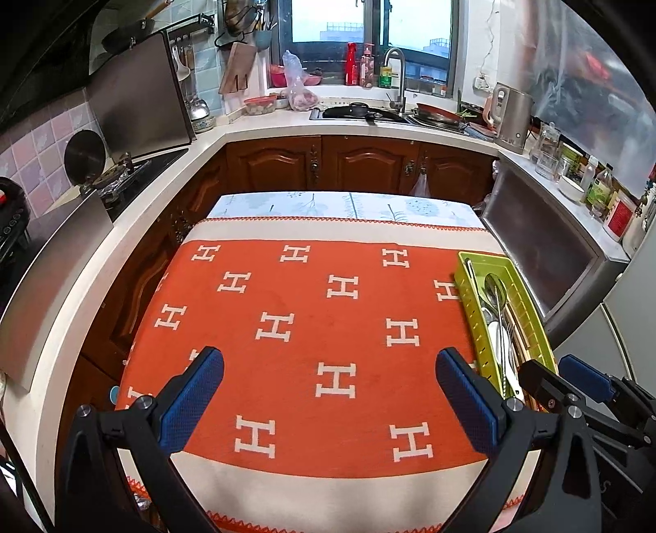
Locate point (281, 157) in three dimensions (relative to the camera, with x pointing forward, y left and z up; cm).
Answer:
(84.5, 16.5, 44.4)

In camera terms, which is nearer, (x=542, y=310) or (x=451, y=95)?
(x=542, y=310)

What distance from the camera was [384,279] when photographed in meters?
0.400

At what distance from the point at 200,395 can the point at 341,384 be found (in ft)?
0.739

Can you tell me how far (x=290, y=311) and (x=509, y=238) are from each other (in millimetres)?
906

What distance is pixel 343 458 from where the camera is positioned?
22.1 centimetres

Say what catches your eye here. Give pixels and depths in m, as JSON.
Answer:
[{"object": "stove", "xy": [123, 181], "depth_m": 0.485}, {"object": "faucet", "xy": [402, 80], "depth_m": 0.984}, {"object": "kettle", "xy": [510, 117], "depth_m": 0.690}]

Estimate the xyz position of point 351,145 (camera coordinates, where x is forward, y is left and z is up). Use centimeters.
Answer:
(82.2, -9.0, 48.0)

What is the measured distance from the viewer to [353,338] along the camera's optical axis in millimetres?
328

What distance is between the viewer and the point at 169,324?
0.332 metres

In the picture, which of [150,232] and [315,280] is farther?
[150,232]

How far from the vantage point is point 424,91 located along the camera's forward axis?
1.083 meters

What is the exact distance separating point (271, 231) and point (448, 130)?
90.3cm

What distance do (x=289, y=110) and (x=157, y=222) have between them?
927 millimetres

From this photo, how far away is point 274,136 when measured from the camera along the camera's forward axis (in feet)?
2.562

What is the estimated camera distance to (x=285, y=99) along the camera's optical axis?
3.363 ft

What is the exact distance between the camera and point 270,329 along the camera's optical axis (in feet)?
1.100

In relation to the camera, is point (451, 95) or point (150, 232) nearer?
point (150, 232)
